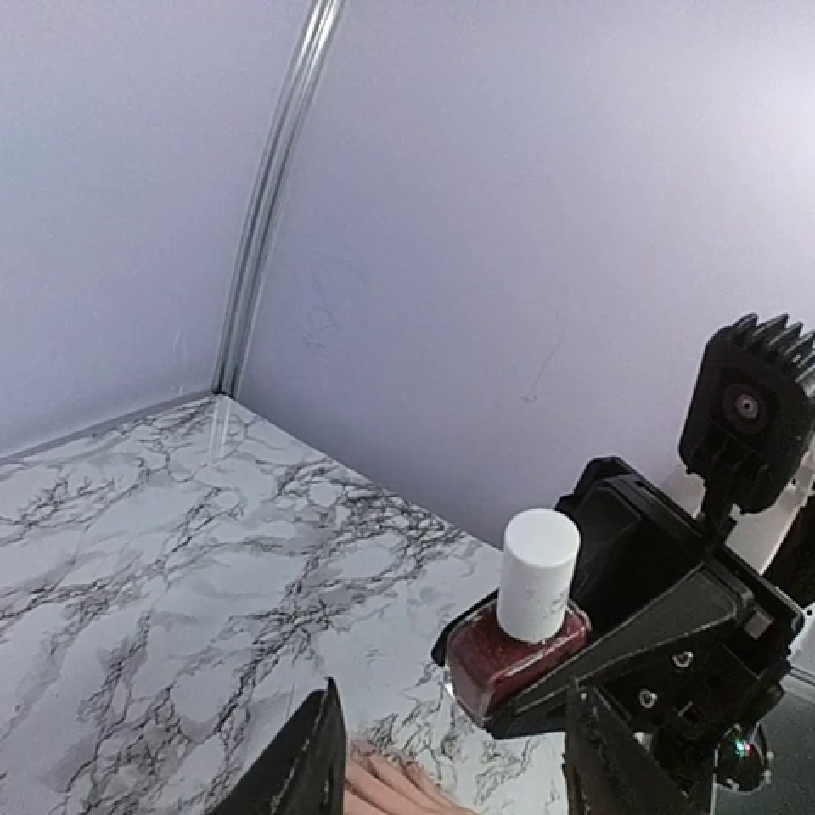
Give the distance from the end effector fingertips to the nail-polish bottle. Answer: around 4.3 cm
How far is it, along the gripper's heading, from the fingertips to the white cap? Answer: around 3.4 cm
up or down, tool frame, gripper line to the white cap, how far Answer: up by 1.4 cm
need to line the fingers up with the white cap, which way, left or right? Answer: right
